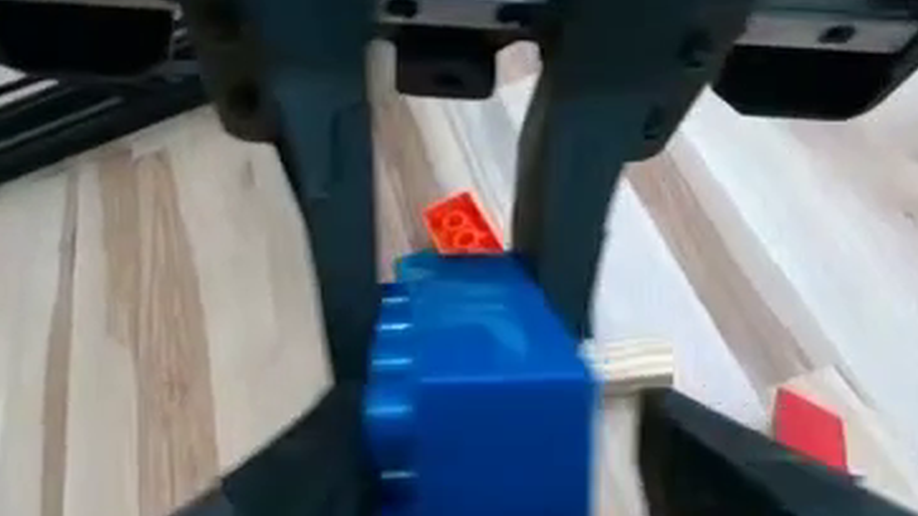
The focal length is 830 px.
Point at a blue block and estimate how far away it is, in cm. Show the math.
Pixel: (481, 388)
Opposite edges: (371, 449), (591, 456)
Apparent span = √((591 − 371)² + (456 − 449)²) = 220 px
True span ≈ 2.4 cm
Depth = focal length × true span / apparent span = 830 × 2.4 / 220 = 9.1 cm
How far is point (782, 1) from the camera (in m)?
0.146
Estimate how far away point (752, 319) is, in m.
0.407
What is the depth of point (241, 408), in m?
0.454
